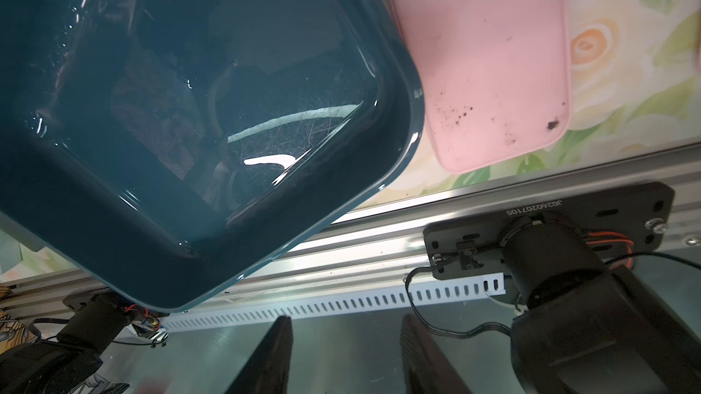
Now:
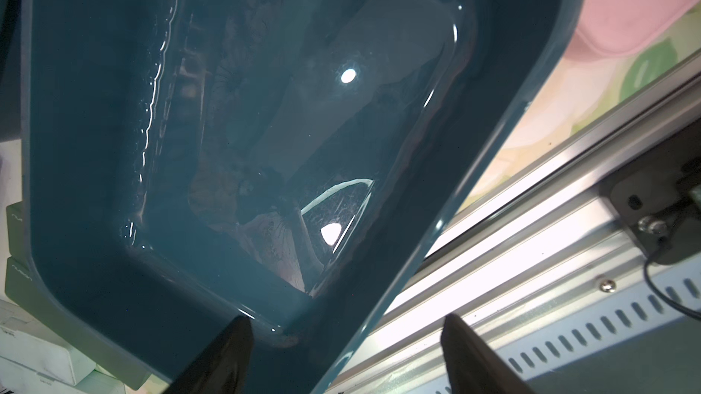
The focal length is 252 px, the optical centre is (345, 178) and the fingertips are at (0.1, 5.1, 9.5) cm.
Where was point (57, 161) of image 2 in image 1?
out of view
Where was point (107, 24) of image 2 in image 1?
out of view
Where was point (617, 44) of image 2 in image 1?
[449, 166]
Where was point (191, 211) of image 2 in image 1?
[111, 114]
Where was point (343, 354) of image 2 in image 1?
[235, 276]
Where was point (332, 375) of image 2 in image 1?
[223, 287]
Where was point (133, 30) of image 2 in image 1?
out of view
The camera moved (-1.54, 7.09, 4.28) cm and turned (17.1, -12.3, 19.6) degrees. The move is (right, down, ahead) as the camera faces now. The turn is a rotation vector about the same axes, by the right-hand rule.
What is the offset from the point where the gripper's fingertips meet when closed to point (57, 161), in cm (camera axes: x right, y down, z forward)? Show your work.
Same point in image 1: out of view, so can't triangulate
Depth ≈ 17.3 cm
Right of the camera = (x - centre x) × depth / focal length = (57 - 345) × 17.3 / 252 = -19.8 cm
Down from the camera = (y - centre y) × depth / focal length = (161 - 178) × 17.3 / 252 = -1.2 cm
From the fingertips = (right, down, depth) - fingertips = (-19.8, -1.2, 17.3) - (0.1, 5.1, 9.5) = (-19.9, -6.3, 7.8) cm
Between the fingers? no
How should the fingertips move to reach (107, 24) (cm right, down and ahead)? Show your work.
Same point in image 1: out of view, so can't triangulate
Depth ≈ 16.4 cm
Right of the camera ≈ -15.6 cm
Down from the camera ≈ -9.4 cm
From the fingertips = (right, down, depth) - fingertips = (-15.6, -9.4, 16.4) - (0.1, 5.1, 9.5) = (-15.7, -14.5, 6.9) cm
Between the fingers? no
